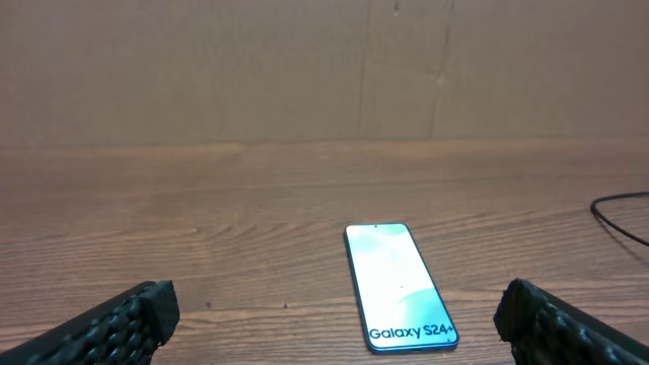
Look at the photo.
The phone near <400, 287> is at a depth of thirty-one centimetres.
Point <369, 346> is at a depth of twenty-six centimetres.
Point <146, 162> is at a depth of fifty-three centimetres.
Point <373, 50> is at a depth of fifty-six centimetres.
